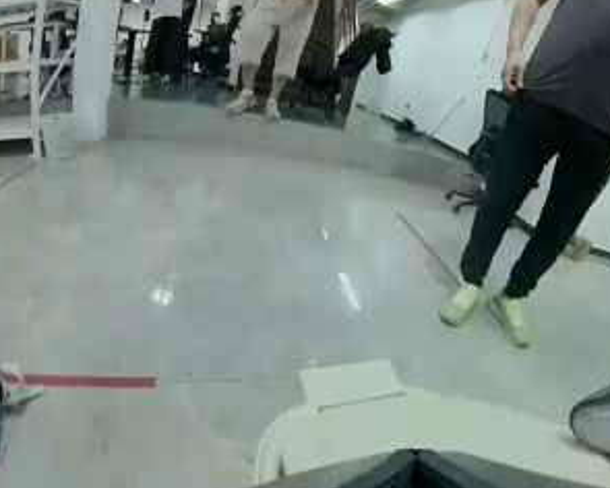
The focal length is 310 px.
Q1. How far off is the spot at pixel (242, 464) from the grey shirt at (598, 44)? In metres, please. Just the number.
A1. 1.53

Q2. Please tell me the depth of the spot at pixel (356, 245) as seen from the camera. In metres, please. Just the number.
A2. 1.46

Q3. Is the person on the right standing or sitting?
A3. Standing up

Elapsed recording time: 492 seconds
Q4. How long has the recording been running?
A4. The recording has been running for 492 seconds.

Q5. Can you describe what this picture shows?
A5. It shows an indoor workspace with a shiny grey floor, a few people whose heads are out of view, some office chairs, and a pale surface in the foreground.

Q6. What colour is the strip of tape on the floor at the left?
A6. The strip of tape on the floor is red.

